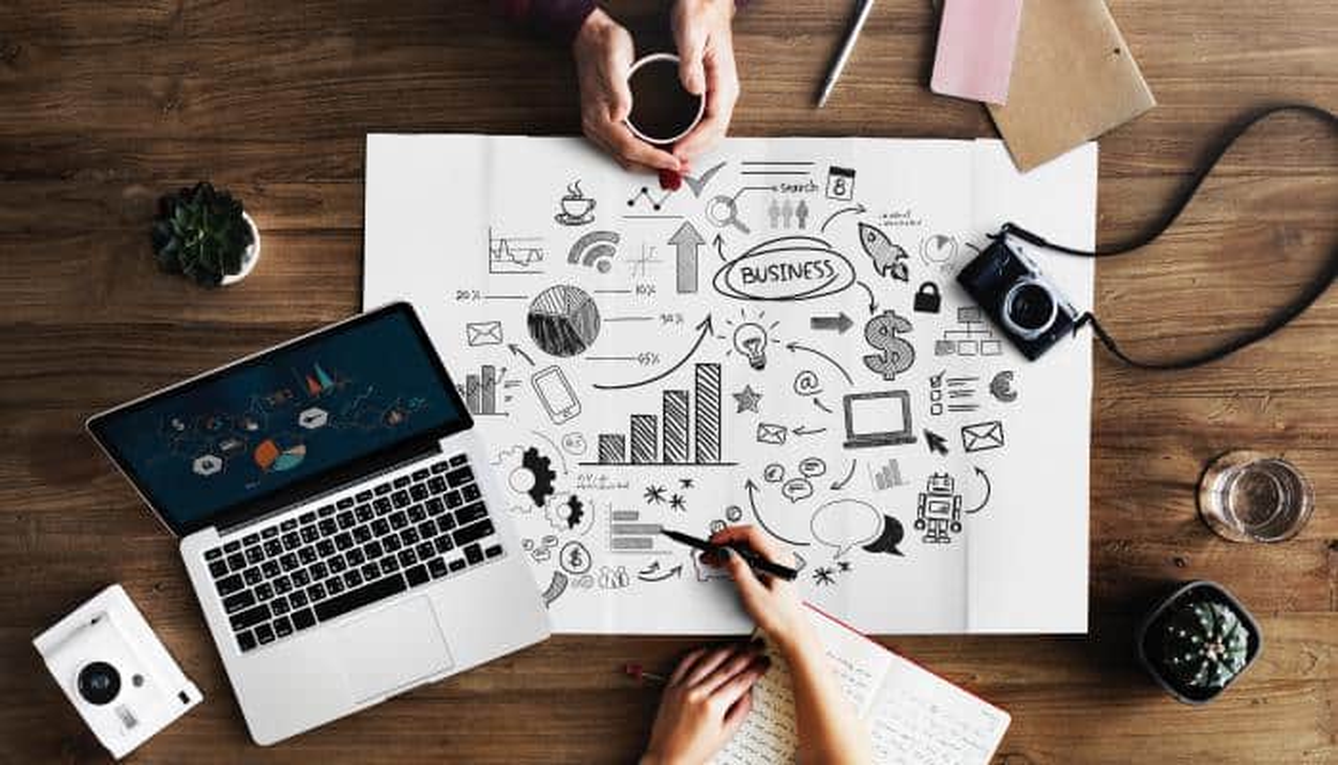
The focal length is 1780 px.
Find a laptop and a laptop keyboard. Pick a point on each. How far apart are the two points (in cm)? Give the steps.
Laptop: pixel (333, 521), depth: about 175.1 cm
Laptop keyboard: pixel (354, 553), depth: about 175.3 cm
Gap across the image: about 3.8 cm
Depth gap = 175.3 - 175.1 = 0.2 cm
Distance = sqrt(gap across the image^2 + depth gap^2) = sqrt(3.8^2 + 0.2^2) = 3.8 cm
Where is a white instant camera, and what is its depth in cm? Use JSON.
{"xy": [115, 672], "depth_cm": 173.5}
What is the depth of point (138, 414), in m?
1.731
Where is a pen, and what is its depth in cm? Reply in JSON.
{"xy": [740, 551], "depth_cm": 174.3}
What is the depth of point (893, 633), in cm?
176.9
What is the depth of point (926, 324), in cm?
177.0
